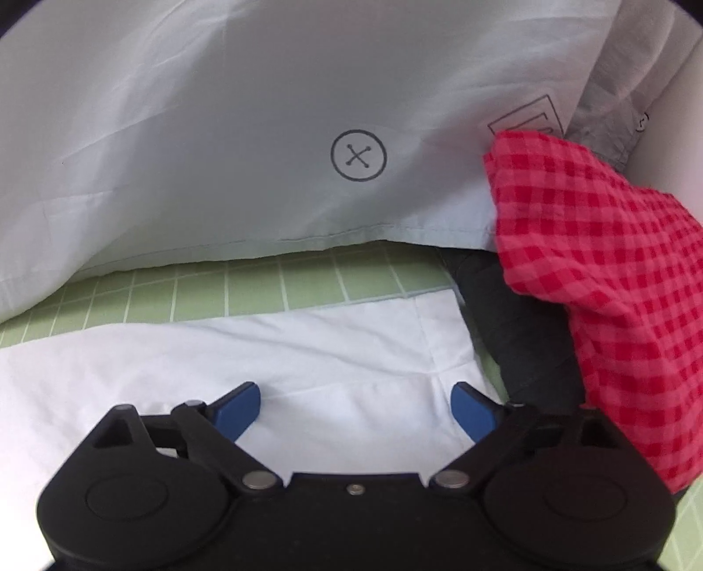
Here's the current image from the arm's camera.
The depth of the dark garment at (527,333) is 15cm.
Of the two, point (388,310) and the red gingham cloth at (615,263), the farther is point (388,310).
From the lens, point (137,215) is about 15cm away.
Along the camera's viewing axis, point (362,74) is 12cm out.
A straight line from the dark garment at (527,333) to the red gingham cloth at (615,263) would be 6cm long.
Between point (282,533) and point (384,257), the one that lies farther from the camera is point (384,257).
